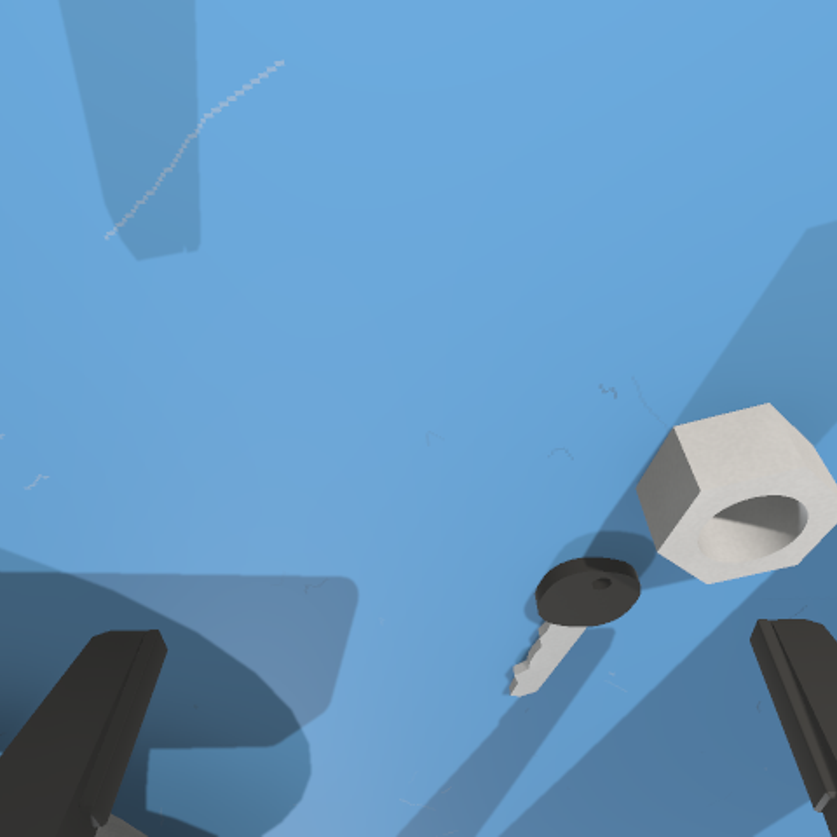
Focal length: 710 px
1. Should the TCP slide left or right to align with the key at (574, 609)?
right
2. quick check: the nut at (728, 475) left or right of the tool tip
right
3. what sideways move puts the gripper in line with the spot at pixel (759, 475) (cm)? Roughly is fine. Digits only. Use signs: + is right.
4
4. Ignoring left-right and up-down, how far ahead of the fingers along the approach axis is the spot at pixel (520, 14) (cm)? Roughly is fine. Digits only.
2
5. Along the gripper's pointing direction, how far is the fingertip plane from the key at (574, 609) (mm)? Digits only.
25
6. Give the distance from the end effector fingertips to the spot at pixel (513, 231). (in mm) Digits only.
57
